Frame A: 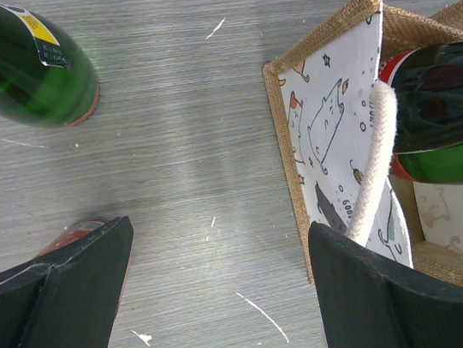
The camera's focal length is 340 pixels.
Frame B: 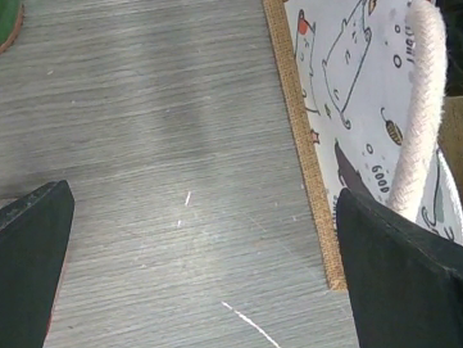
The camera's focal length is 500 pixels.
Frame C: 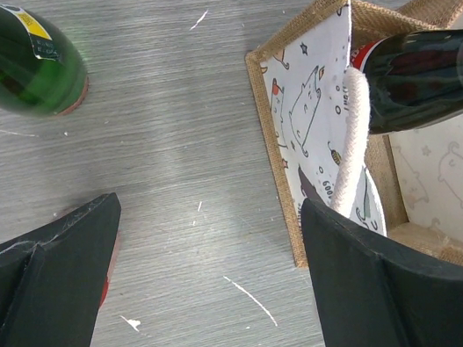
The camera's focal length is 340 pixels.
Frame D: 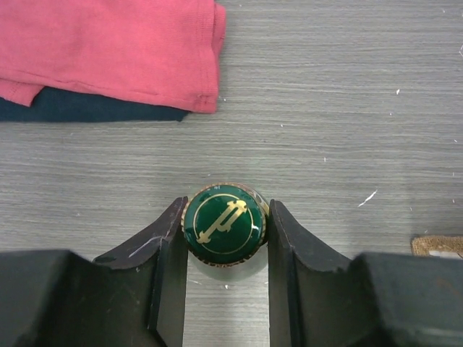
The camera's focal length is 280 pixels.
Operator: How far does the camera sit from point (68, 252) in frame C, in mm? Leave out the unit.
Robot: 97
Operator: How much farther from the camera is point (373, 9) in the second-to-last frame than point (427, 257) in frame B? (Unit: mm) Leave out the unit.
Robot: 93
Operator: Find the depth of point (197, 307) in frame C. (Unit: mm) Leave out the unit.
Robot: 338
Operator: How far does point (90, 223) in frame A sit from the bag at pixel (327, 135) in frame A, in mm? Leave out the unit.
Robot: 199
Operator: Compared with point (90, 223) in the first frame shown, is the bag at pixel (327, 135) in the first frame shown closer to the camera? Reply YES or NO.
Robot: YES.
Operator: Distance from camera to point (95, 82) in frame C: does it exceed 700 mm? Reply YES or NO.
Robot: NO.
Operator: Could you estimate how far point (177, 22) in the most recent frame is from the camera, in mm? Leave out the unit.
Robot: 270
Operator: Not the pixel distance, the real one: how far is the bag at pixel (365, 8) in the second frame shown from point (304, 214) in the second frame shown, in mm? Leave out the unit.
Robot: 162
